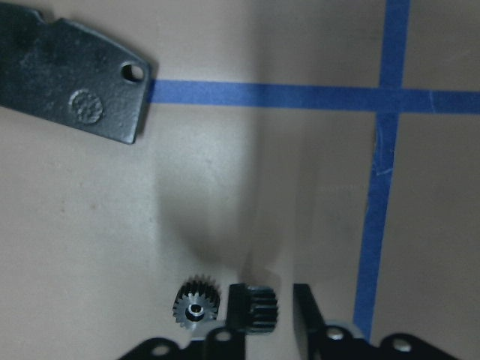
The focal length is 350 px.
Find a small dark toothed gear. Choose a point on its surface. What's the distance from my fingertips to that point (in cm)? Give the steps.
Where the fingertips would meet: at (269, 306), depth ≈ 16.0 cm
Small dark toothed gear: at (197, 301), depth ≈ 16.5 cm
Ahead = object depth − fingertip depth = 16.5 − 16.0 = 0.5 cm
Right of the fingertips ≈ -3.3 cm
Down from the fingertips ≈ 0.0 cm
Total distance = √(ahead² + right² + down²) = √(0.5² + (-3.3)² + 0.0²) = 3.3 cm
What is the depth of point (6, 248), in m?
0.170
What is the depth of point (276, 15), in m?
0.146
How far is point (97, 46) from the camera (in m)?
0.141
